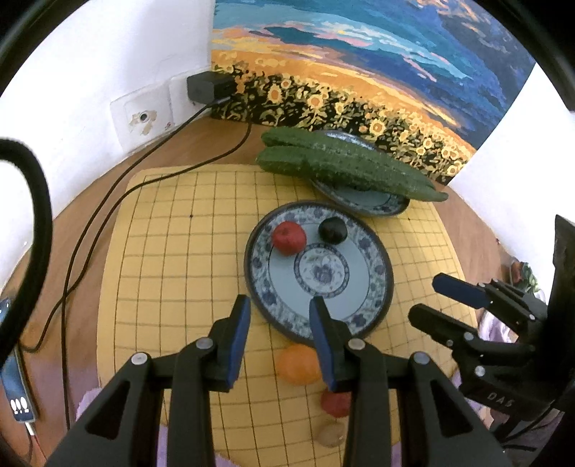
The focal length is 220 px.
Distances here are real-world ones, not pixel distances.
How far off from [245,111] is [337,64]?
0.539 feet

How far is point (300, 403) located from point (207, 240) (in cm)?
17.2

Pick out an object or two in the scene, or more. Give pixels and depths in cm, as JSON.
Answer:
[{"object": "round blue-and-white patterned plate", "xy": [363, 316], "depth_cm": 18.6}, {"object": "round red fruit", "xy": [288, 238], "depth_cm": 18.6}, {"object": "orange round fruit", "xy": [299, 364], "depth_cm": 13.8}, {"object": "yellow gridded board", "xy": [173, 273], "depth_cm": 18.4}, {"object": "small red fruit", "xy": [335, 402], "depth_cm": 12.8}]

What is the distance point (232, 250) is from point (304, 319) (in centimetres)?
9.2

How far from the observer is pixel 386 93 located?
24.0cm

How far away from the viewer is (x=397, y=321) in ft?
0.645

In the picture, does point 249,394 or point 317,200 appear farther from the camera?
point 317,200

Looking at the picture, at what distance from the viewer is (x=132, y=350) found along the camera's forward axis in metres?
0.142

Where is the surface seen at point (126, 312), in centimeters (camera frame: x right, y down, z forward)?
(-13.6, 6.1, 15.7)

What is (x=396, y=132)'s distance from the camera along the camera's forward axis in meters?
0.295

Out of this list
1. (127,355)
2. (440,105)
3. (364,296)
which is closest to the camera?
(127,355)

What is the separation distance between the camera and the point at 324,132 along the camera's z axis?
0.309m

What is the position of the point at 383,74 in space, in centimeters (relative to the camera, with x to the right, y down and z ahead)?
(14.9, -24.1, 21.3)

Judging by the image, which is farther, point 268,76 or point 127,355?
point 268,76

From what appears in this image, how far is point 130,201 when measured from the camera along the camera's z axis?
212mm

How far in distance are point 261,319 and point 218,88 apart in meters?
0.280

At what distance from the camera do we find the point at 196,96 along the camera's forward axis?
25.0 centimetres

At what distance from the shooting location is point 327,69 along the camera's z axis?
229mm
